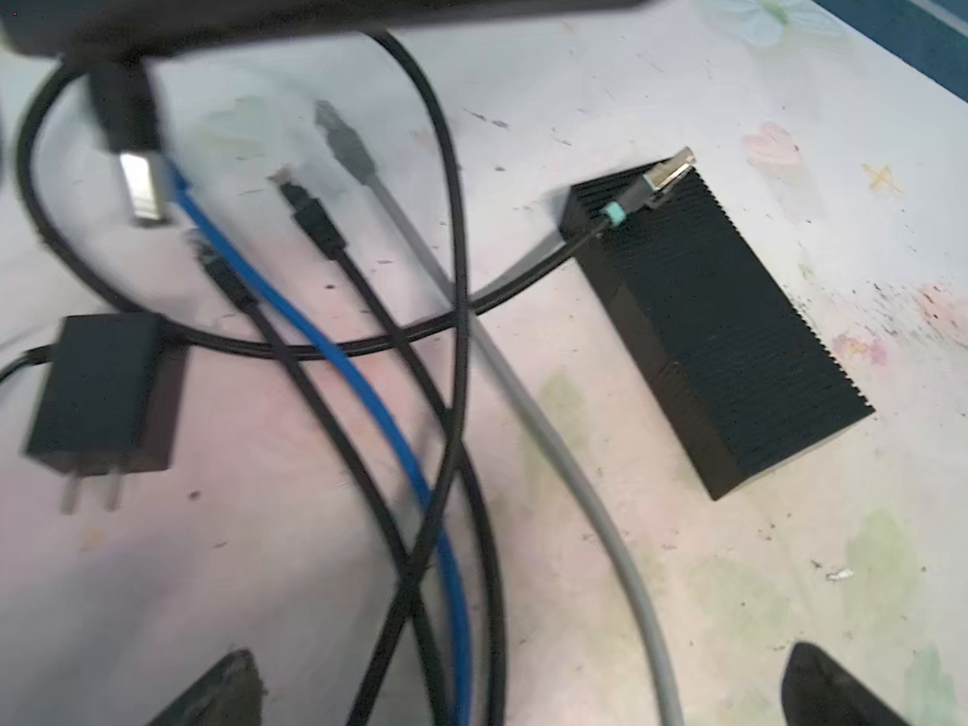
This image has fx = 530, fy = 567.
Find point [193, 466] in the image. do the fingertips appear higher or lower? lower
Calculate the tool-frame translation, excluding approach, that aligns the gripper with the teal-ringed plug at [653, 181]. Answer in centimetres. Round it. right: 6 centimetres; up: 5 centimetres
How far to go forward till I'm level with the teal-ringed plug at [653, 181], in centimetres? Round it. 17 centimetres
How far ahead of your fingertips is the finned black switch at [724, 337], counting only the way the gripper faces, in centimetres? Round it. 14 centimetres
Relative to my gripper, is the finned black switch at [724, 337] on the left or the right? right
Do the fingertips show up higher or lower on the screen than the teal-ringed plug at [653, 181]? lower
